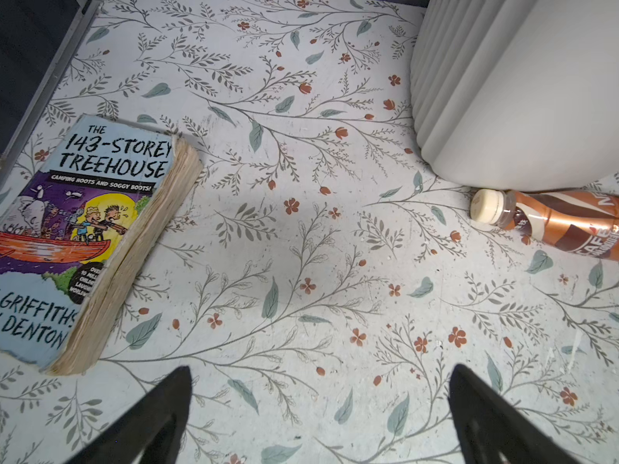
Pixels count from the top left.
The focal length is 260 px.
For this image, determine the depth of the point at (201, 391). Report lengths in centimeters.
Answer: Approximately 21.8 centimeters
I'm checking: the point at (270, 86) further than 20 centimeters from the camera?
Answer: Yes
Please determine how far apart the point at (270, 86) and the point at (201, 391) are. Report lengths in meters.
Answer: Approximately 0.311 meters
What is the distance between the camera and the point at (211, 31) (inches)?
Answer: Approximately 13.7 inches
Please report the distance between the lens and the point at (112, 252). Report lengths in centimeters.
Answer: Approximately 22.1 centimeters
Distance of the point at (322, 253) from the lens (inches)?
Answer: Approximately 10.2 inches
